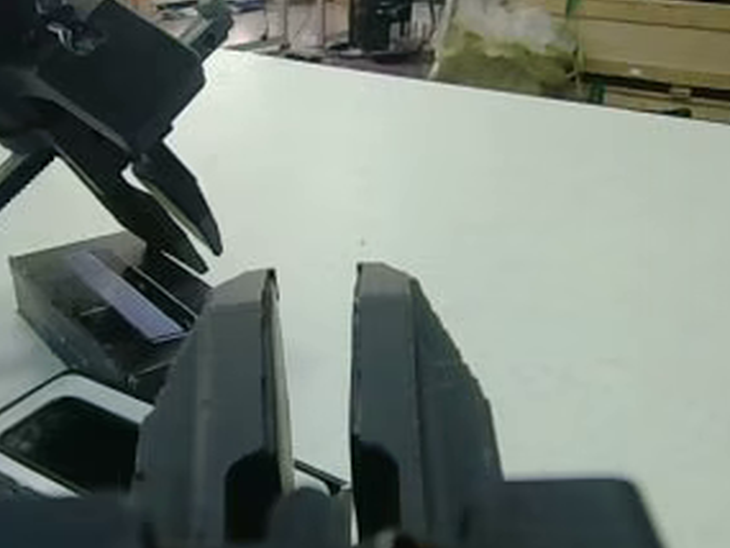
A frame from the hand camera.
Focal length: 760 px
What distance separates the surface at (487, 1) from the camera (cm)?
280.9
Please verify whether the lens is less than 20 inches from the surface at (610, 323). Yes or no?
yes
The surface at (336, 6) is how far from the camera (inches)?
204.6
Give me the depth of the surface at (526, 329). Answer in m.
0.320
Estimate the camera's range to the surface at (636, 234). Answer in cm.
42.0
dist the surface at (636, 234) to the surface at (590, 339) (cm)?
12.8
